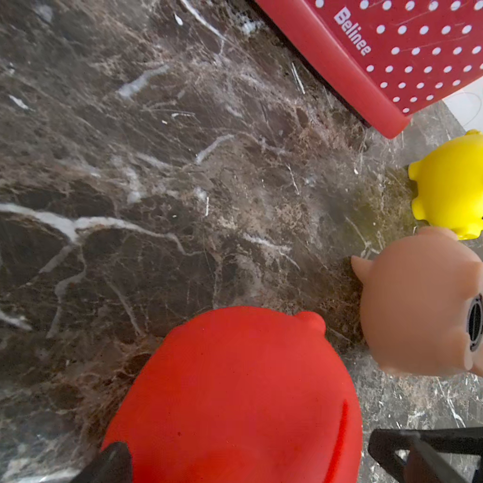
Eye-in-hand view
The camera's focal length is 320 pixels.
If someone blew on the yellow piggy bank at pixel (470, 188) from the side facing away from the middle of the photo, which way would it drift in the image, left or right? left
Annotating this image, I draw a line starting at the yellow piggy bank at pixel (470, 188) and ending at the gripper. Does it head right or left? left
